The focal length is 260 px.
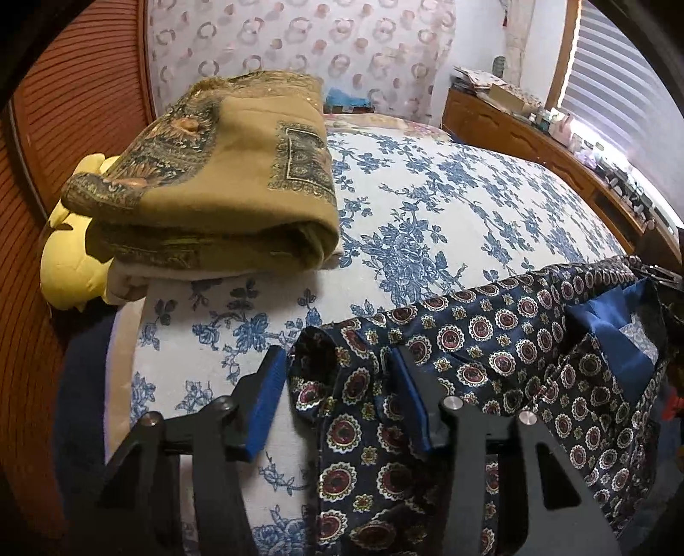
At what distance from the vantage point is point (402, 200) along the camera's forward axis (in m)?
0.225

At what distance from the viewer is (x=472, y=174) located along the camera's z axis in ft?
0.950

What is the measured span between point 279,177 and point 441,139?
143.0cm

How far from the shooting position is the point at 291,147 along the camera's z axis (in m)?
0.151

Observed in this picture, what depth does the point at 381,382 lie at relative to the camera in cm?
10.7

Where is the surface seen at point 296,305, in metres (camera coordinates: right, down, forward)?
(-0.025, 0.012, 0.146)

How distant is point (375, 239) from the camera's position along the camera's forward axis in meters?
0.187

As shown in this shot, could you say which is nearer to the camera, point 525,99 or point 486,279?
point 486,279

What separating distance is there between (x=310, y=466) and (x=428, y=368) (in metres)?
0.071

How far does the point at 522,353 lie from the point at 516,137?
181.4cm

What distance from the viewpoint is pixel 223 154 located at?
157 millimetres

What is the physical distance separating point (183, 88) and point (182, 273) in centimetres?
209.1

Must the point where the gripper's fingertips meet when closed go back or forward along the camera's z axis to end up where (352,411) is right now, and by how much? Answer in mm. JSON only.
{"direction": "back", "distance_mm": 33}

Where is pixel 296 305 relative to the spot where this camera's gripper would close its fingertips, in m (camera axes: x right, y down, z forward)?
(-0.024, -0.023, 0.016)

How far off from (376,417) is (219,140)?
0.695ft

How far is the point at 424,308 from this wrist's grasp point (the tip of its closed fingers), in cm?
5.0

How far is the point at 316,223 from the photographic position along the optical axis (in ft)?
0.405

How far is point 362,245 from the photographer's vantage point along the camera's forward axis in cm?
18.2

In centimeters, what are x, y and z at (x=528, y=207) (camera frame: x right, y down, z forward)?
(24.3, -9.8, 26.3)

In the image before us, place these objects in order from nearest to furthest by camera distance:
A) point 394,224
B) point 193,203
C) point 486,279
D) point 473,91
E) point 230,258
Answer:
1. point 193,203
2. point 230,258
3. point 486,279
4. point 394,224
5. point 473,91

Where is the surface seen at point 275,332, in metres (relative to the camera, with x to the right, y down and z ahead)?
(-0.034, 0.026, 0.135)

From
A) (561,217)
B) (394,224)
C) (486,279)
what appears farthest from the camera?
(561,217)

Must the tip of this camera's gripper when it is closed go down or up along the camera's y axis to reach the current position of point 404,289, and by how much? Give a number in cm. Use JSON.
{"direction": "up", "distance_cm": 3.1}

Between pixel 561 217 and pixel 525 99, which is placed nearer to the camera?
pixel 561 217

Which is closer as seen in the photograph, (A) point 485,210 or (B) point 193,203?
(B) point 193,203

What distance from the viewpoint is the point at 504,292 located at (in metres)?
0.141

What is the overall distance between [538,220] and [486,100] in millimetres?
1884
